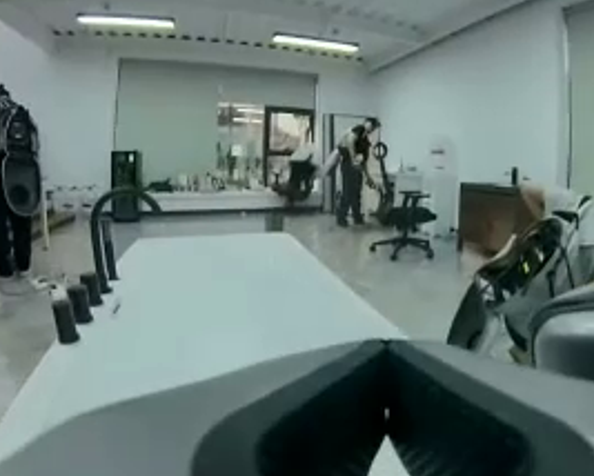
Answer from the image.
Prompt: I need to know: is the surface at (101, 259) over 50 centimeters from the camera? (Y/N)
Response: Y

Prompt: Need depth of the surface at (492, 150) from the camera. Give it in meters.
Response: About 3.133 meters.

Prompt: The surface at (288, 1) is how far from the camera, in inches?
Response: The depth is 133.9 inches.

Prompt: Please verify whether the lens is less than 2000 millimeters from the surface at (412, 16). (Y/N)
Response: N

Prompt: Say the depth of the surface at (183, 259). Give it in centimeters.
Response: Depth: 133.1 centimeters.

